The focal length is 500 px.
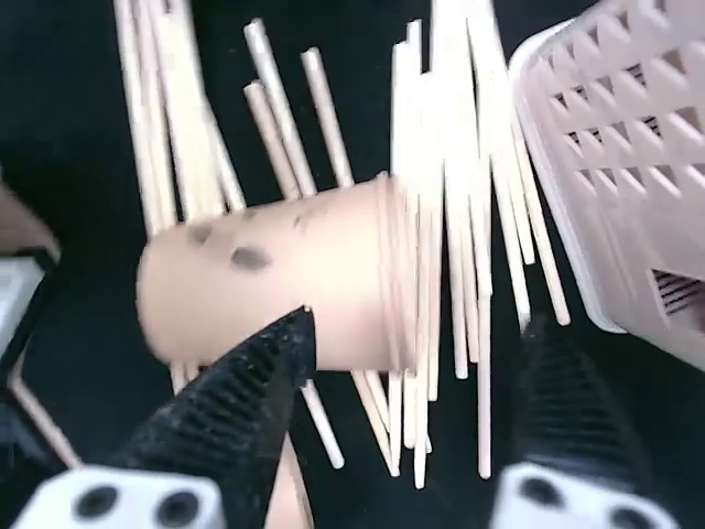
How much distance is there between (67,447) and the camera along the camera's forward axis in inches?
9.39

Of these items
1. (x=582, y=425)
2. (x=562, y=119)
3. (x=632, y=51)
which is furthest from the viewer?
(x=562, y=119)

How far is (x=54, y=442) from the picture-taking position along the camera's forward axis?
238mm

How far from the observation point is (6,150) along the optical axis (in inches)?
8.43

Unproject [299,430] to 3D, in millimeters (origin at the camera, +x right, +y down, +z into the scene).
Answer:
(-32, 82, 247)

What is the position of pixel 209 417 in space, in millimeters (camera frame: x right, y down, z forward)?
(-30, 29, 95)

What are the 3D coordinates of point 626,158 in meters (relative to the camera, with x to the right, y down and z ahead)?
(0.087, -0.035, 0.166)

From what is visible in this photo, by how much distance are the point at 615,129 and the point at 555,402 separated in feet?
0.355

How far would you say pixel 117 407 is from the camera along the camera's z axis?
236 millimetres

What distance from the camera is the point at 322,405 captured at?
0.245 metres

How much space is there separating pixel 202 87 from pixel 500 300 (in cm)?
17.1

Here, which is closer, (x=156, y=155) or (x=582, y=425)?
(x=582, y=425)

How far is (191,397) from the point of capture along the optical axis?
0.100 metres

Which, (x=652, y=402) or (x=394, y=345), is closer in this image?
(x=394, y=345)

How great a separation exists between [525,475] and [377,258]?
9.7 cm

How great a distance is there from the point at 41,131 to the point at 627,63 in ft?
0.741

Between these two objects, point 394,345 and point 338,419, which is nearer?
point 394,345

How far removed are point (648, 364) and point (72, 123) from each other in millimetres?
291

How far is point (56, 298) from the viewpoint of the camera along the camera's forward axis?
226 millimetres

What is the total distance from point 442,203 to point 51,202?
6.85 inches

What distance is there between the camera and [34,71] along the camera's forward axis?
21.1cm

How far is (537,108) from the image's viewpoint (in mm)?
213

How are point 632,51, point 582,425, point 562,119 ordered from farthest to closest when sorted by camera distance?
point 562,119 > point 632,51 > point 582,425
